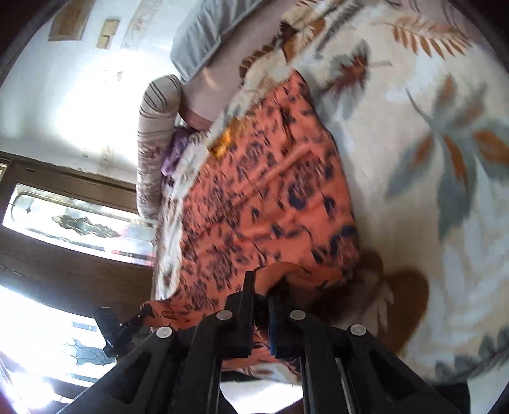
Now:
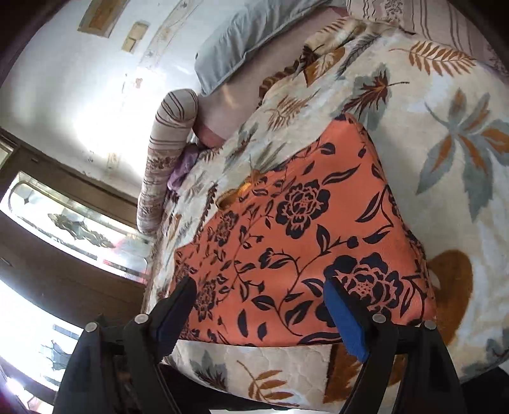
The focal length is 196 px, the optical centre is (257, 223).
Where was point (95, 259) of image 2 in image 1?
[103, 250]
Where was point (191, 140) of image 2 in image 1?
[180, 124]
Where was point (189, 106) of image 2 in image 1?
[171, 95]
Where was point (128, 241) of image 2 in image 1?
[133, 227]
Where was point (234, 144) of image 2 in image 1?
[220, 127]
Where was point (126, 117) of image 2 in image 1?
[113, 110]
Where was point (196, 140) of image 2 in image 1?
[184, 123]
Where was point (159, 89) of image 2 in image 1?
[141, 78]
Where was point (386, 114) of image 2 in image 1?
[362, 102]
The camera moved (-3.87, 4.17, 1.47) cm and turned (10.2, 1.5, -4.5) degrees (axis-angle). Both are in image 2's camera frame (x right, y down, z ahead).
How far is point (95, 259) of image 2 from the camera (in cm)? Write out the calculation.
Match in image 1: (103, 250)
Lens distortion: too large to triangulate
Depth by eye ≈ 90.2 cm
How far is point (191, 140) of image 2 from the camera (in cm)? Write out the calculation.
Match in image 1: (180, 124)
Lens distortion: too large to triangulate
Depth by eye ≈ 76.4 cm
